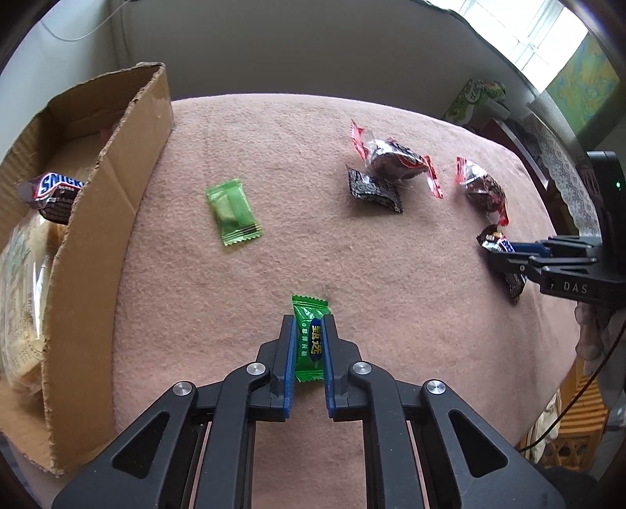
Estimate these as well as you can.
1. Does the surface at column 315, row 187 fall at a range of less than 10 cm from the camera? Return a boolean.
False
2. Does the surface at column 270, row 172 fall at a range of less than 6.6 cm from the camera? Return a boolean.
False
3. Does the surface at column 401, row 267 fall at a range of less than 8 cm from the camera? Return a boolean.
False
4. Does the surface at column 312, row 412 fall at a range of less than 20 cm from the camera? Return a boolean.
True
5. Does the surface at column 112, row 310 fall at a range of less than 20 cm from the camera? Return a boolean.
True
6. Does the surface at column 182, row 340 fall at a range of less than 20 cm from the camera? Return a boolean.
True
7. How far apart, point to point, are the surface at column 312, row 412 and the surface at column 315, row 187 (cm)?
14.2 cm.
